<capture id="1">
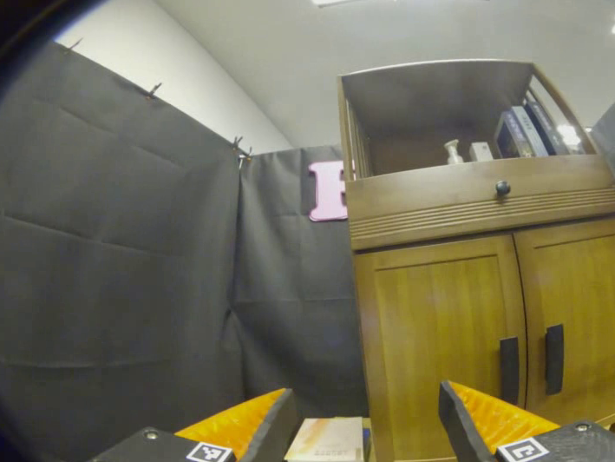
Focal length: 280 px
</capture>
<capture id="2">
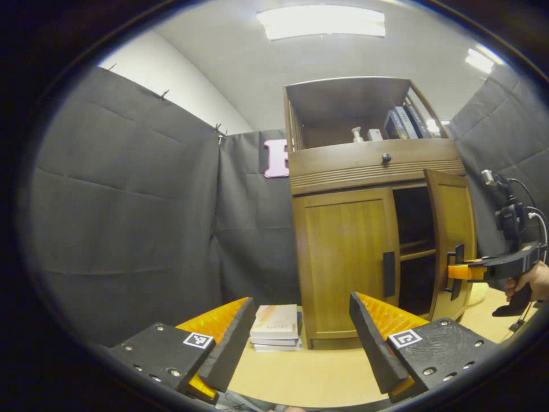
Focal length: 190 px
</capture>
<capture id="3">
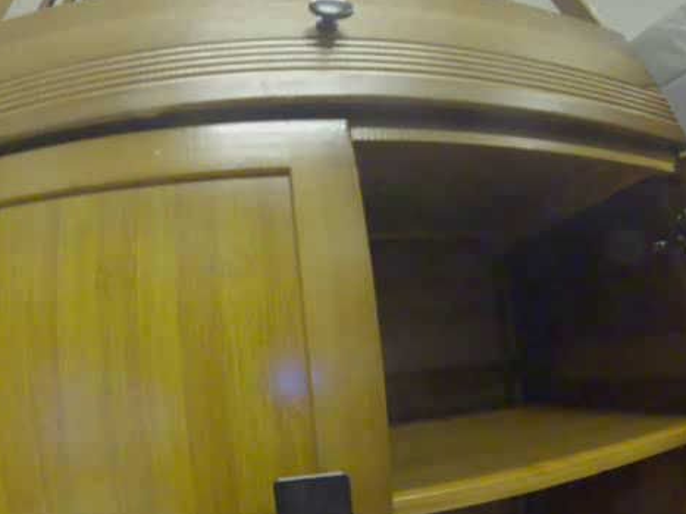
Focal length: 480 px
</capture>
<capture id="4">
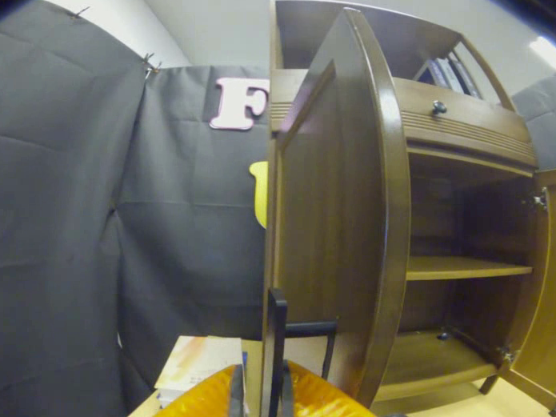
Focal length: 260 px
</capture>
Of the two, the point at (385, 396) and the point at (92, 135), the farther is the point at (92, 135).
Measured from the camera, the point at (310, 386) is 3.6 inches away.
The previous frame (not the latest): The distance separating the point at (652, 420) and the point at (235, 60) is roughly 17.6 inches.
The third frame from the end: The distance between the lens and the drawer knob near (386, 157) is 17.8 inches.
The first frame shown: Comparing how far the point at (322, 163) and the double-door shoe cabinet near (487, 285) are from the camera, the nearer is the double-door shoe cabinet near (487, 285).
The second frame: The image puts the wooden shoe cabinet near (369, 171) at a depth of 18.7 inches.
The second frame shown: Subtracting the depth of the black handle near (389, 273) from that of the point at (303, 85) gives 12.5 inches.
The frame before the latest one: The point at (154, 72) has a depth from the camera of 9.9 inches.
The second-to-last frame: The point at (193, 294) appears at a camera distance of 8.7 inches.
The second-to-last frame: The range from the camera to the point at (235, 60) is 10.4 inches.
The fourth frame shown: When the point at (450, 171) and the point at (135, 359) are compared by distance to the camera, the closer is the point at (450, 171).
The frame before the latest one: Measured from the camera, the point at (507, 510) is 23.0 inches away.
